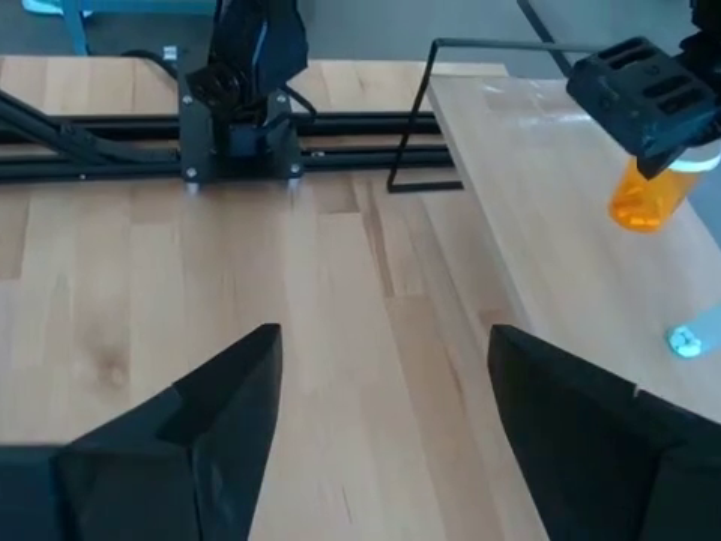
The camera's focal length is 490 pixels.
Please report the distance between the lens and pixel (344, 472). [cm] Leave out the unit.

39.6

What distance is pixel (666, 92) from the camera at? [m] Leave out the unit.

0.221

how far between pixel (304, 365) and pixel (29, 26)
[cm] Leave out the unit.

192.7

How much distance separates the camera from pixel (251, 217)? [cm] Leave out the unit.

50.3

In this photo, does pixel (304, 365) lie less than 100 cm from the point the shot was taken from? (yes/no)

yes

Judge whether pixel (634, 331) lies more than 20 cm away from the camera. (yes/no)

yes

